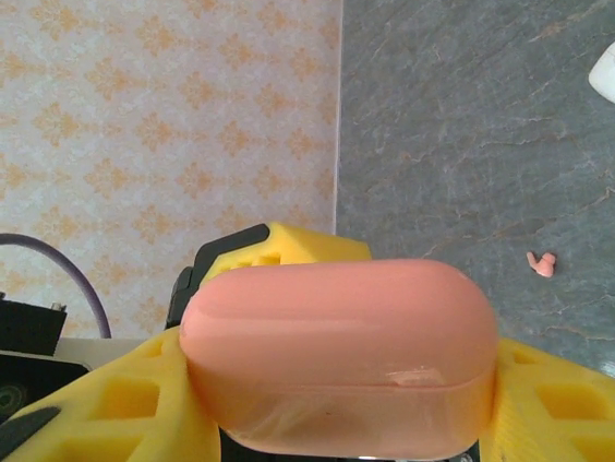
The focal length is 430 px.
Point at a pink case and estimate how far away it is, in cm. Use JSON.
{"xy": [347, 359], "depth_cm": 6.6}
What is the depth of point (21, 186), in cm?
56.4
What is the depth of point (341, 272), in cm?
7.2
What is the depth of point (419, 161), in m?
0.562
